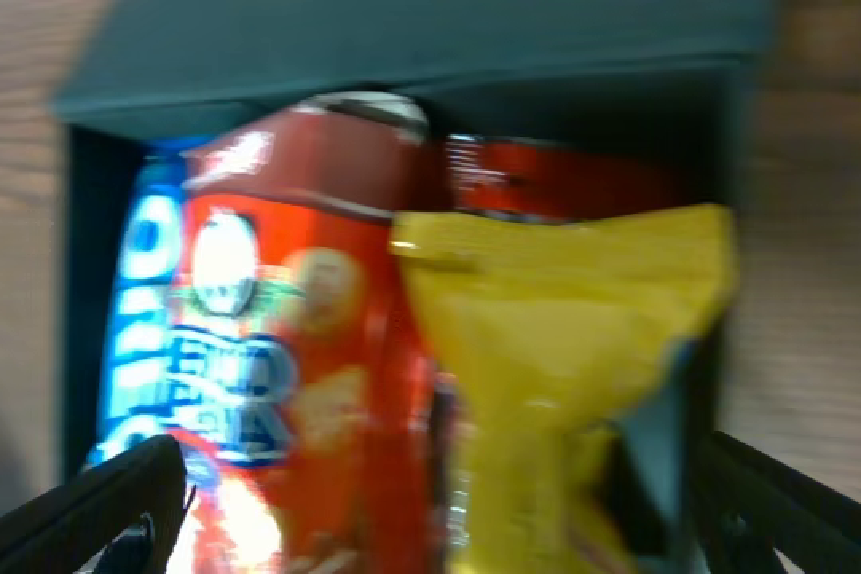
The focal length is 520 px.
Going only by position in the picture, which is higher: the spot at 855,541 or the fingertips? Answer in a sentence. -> The fingertips are higher in the picture.
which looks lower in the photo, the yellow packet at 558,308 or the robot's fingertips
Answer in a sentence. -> In the photo, the robot's fingertips appear lower than the yellow packet at 558,308.
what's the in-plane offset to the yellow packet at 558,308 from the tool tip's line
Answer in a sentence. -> The planar move that aligns the end effector with the yellow packet at 558,308 is 2.3 cm right and 2.9 cm up.
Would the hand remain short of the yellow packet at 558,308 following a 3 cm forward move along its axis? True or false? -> False.
